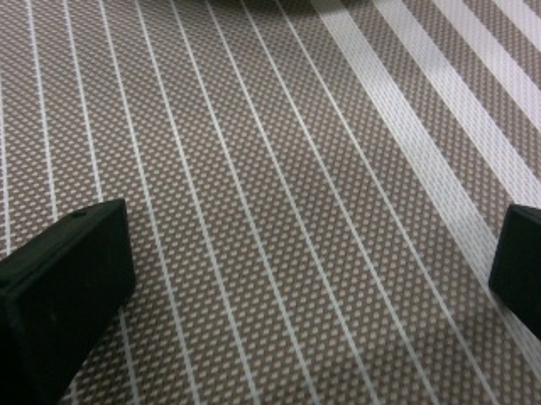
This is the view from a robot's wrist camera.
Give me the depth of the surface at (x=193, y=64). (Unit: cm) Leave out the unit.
12.6
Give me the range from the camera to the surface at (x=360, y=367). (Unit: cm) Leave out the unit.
8.8
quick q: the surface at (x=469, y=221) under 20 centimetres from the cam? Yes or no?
Yes
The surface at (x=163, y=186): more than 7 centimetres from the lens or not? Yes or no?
Yes
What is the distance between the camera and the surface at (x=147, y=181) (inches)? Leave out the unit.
4.3
